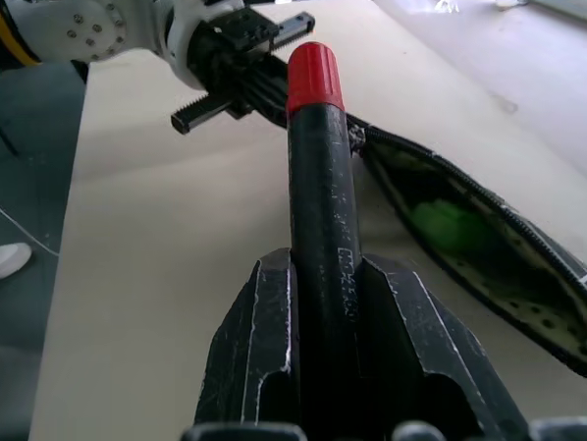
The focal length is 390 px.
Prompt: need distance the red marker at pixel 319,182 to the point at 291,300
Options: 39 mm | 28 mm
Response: 39 mm

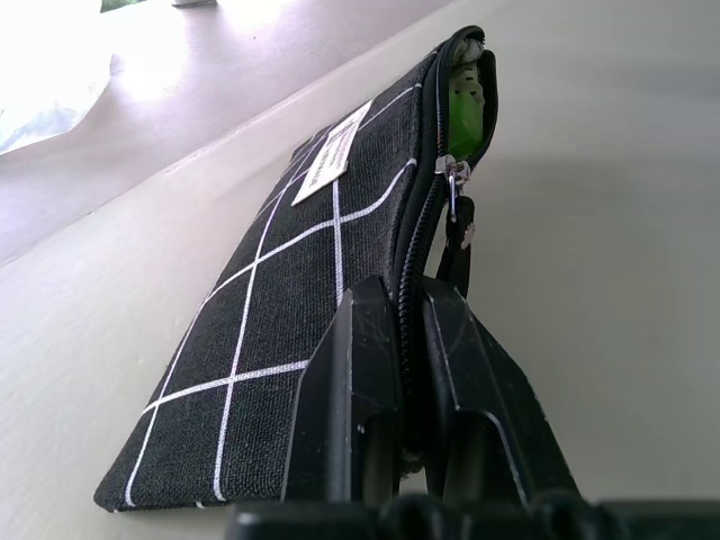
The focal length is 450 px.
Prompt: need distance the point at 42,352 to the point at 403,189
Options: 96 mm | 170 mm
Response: 170 mm

